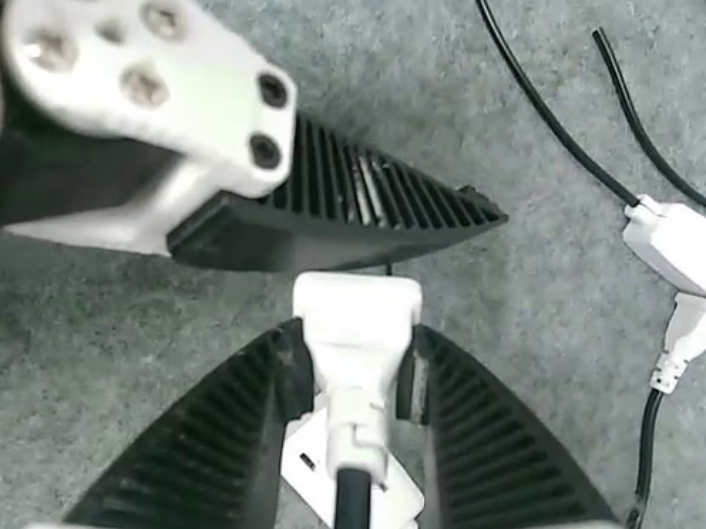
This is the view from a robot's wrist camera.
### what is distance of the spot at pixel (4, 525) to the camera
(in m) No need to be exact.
The depth is 0.21 m.

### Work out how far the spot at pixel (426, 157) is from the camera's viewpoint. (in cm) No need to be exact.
About 24 cm.

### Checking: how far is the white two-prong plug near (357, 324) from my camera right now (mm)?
That's 128 mm.

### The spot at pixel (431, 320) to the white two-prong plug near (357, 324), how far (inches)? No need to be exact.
They're about 4 in apart.

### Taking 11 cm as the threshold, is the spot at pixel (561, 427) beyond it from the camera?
Yes

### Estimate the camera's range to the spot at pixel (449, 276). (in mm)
I'd estimate 237 mm.

